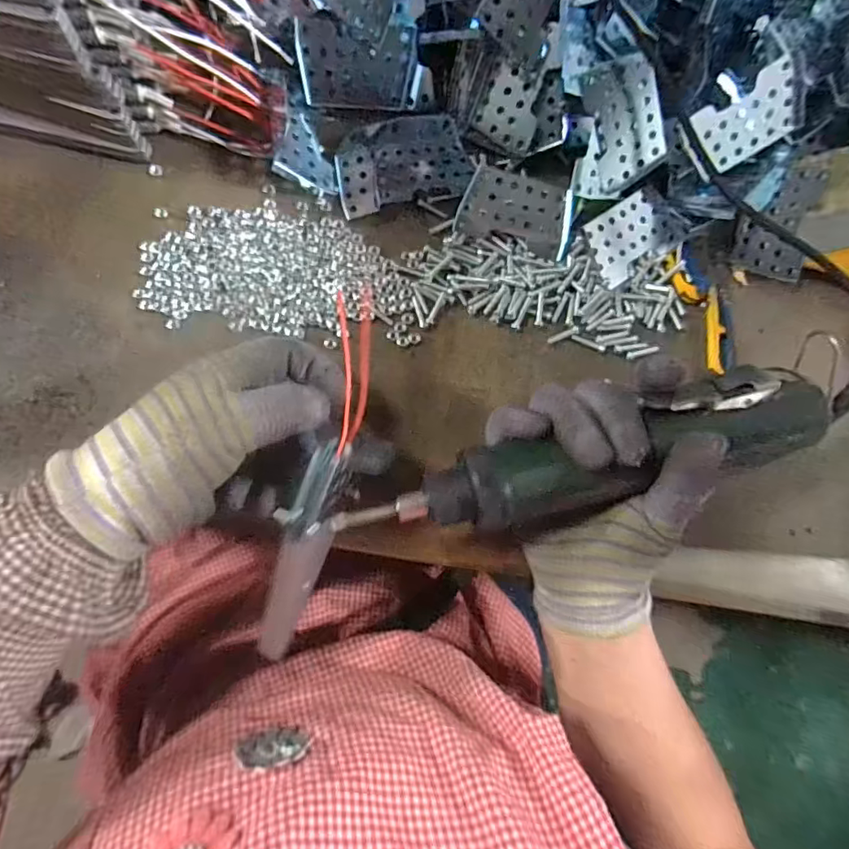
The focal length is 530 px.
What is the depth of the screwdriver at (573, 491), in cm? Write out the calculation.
Edges: (332, 527), (810, 381)
Real span across the line of sight ≈ 24.6 cm
Span in pixels = √((810 - 332)² + (527 - 381)²) = 500 px
Depth = focal length · real span / span in pixels = 530 · 24.6 / 500 = 26.1 cm
